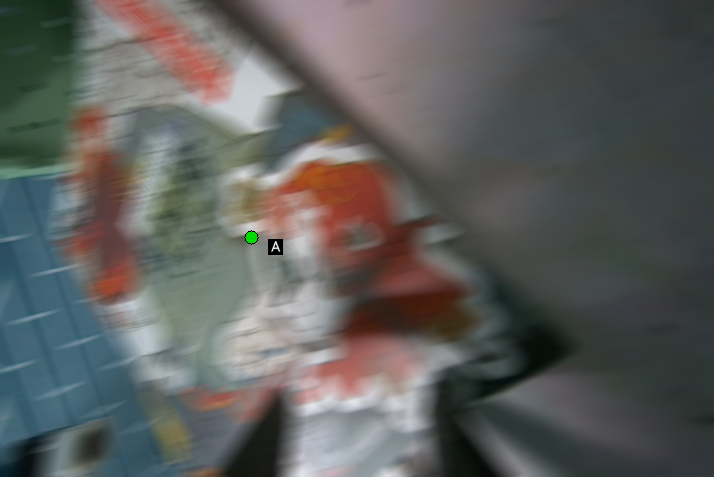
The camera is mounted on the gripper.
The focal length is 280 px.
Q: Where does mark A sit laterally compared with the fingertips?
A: Maybe 0.040m to the left.
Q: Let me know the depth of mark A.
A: 0.114m or so.
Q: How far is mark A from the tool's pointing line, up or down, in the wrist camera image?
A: Target offset 0.036m up.
